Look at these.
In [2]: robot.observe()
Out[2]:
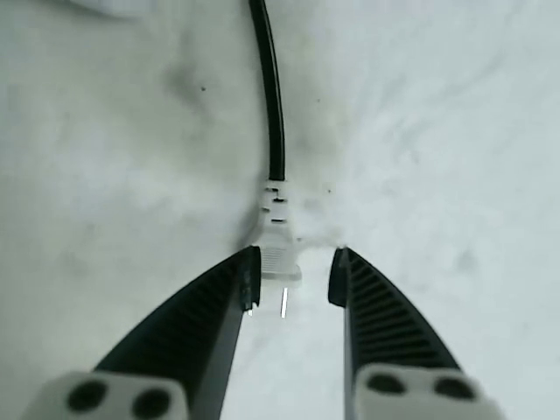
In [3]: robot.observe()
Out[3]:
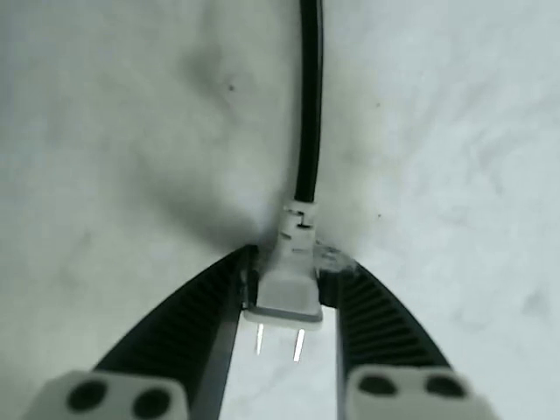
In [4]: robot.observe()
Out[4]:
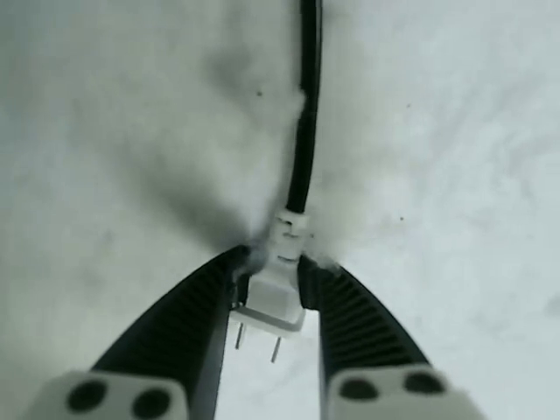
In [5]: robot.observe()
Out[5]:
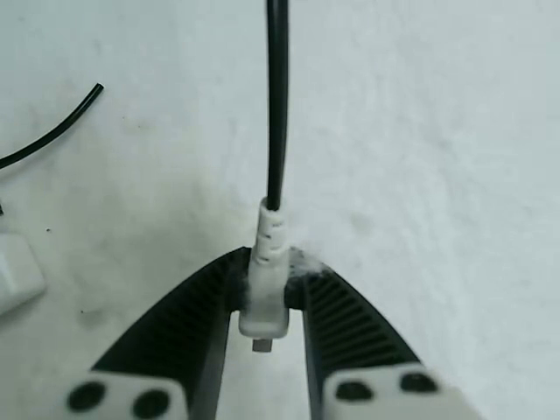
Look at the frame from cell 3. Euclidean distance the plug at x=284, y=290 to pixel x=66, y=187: 6.7 centimeters
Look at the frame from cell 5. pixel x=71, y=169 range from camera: 18.4 centimeters
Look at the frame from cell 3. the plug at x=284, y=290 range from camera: 11.4 centimeters
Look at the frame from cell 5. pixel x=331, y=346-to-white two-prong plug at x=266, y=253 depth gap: 2.1 centimeters
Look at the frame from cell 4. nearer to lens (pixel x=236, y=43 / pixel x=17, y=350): Pixel x=236, y=43
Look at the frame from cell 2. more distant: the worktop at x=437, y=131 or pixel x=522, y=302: Pixel x=522, y=302
